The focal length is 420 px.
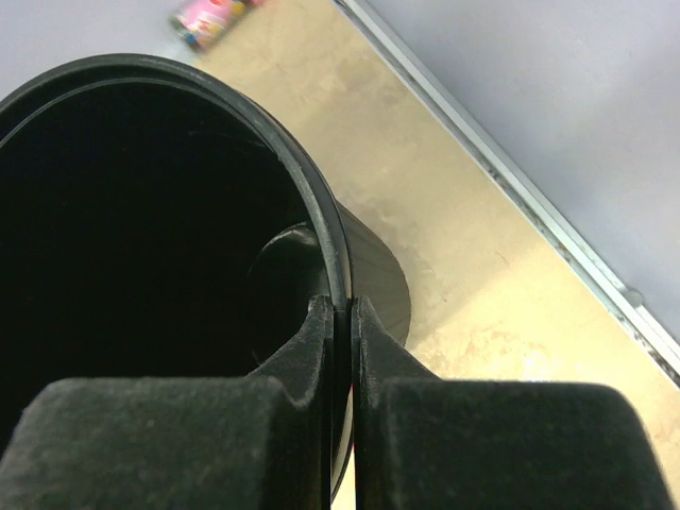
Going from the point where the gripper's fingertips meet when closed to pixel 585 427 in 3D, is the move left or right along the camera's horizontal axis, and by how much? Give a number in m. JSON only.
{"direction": "right", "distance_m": 0.020}

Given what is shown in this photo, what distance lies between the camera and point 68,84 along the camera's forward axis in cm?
16.3

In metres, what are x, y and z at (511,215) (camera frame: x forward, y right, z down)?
(0.429, 0.170, -0.047)

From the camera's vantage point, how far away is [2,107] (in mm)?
165

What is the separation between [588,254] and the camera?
420 millimetres

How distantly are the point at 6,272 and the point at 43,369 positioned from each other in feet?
0.17

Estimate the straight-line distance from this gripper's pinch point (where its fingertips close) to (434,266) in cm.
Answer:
30.1

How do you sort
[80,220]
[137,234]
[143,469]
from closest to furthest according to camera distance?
1. [143,469]
2. [80,220]
3. [137,234]

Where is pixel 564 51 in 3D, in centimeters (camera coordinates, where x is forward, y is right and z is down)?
(28.1, 14.8, -14.3)

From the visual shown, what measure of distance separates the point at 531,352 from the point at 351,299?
343mm

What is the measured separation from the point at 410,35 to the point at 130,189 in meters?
0.37

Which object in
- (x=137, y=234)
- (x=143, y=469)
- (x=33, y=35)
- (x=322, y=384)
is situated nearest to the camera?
(x=143, y=469)

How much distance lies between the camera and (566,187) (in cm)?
39.5

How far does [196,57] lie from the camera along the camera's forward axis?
1.660ft

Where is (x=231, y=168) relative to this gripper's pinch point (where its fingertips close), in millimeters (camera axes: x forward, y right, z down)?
(75, -61, -66)

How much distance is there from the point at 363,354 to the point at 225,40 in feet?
1.71

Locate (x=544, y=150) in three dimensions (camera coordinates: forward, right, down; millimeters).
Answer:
(386, 184, -103)

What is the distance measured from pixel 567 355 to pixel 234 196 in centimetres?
35.2

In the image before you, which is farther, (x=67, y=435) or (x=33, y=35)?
(x=33, y=35)

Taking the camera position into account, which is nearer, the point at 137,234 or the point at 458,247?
the point at 137,234

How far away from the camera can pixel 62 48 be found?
427mm

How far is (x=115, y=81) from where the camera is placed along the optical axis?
0.16 m

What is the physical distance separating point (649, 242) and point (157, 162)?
37.7 cm

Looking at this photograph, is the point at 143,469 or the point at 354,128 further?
the point at 354,128

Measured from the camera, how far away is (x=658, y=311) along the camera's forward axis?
1.327ft

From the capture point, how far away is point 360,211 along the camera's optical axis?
45.3 centimetres

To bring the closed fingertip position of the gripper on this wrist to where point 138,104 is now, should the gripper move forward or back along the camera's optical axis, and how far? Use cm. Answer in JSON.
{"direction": "forward", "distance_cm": 2.4}
